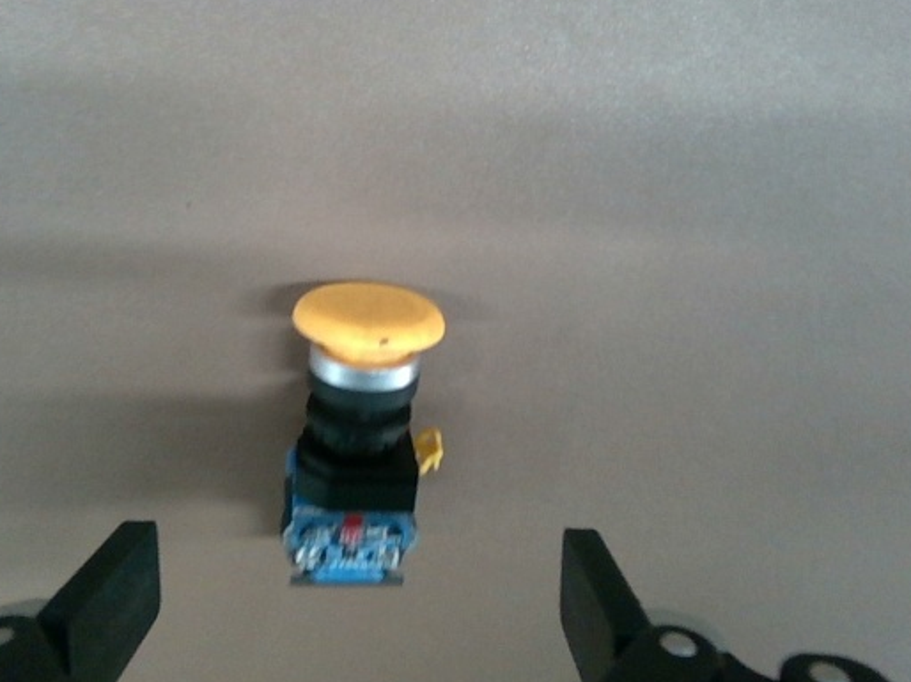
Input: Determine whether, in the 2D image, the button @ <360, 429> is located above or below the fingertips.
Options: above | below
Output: above
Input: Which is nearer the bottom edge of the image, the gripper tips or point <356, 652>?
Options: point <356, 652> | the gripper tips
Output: point <356, 652>
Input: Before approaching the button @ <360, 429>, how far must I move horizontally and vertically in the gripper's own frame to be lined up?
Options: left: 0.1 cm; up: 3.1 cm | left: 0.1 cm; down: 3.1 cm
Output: left: 0.1 cm; up: 3.1 cm
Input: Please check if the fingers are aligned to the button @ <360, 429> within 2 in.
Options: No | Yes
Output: Yes
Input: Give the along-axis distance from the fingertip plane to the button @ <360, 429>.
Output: 1.1 cm
